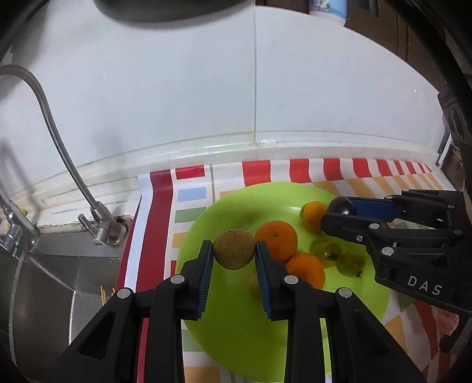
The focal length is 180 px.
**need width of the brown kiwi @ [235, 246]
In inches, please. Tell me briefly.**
About 1.1 inches across.

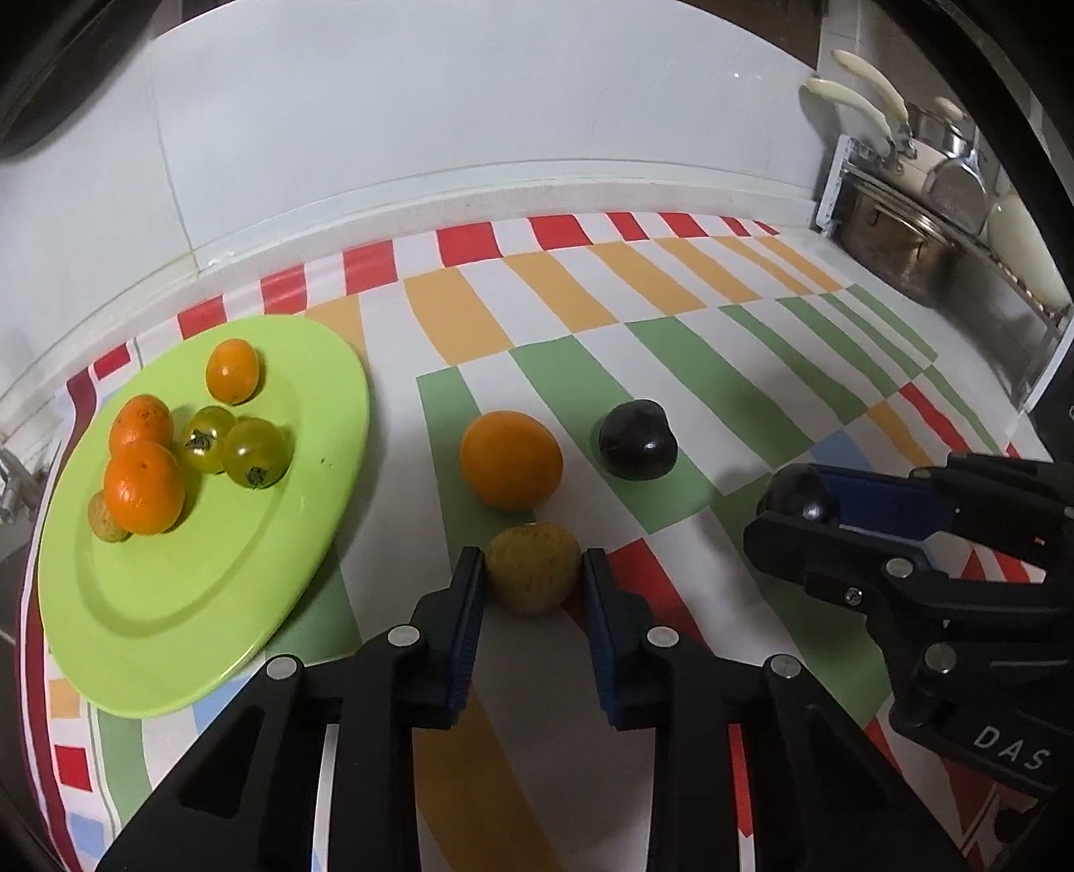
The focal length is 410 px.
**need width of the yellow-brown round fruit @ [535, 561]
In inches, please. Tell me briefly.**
About 1.0 inches across.

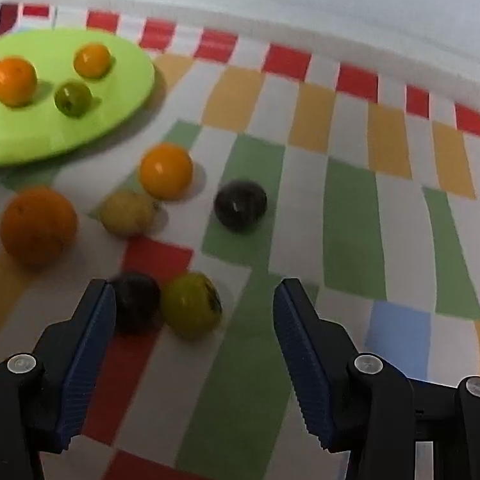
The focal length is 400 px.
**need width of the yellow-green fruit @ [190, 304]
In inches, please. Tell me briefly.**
About 1.0 inches across.

